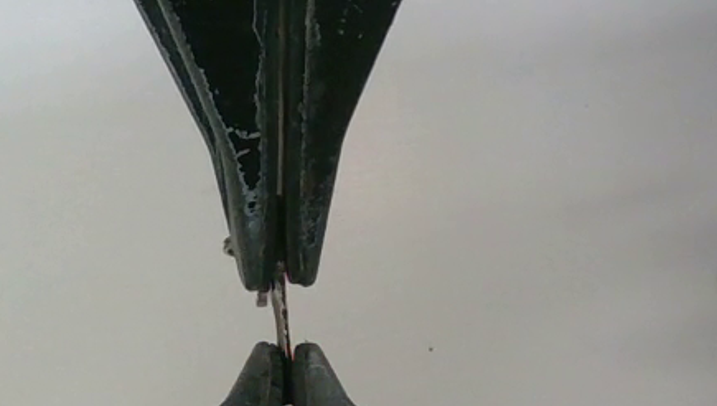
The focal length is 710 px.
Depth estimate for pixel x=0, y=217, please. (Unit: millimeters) about 389 millimeters
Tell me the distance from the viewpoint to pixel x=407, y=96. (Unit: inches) about 18.4 inches
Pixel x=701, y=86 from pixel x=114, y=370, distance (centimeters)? about 42.1 centimeters
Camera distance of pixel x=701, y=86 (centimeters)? about 50.8 centimeters
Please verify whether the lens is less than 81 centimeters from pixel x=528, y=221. yes
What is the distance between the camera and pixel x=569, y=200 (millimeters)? about 453 millimeters
